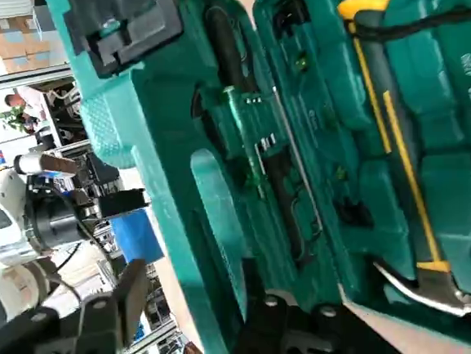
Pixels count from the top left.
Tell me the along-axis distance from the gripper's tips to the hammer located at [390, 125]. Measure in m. 0.111
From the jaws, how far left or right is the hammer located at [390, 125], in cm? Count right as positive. +15.5
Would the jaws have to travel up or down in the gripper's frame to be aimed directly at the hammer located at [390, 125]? up
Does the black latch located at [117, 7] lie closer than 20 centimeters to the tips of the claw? yes
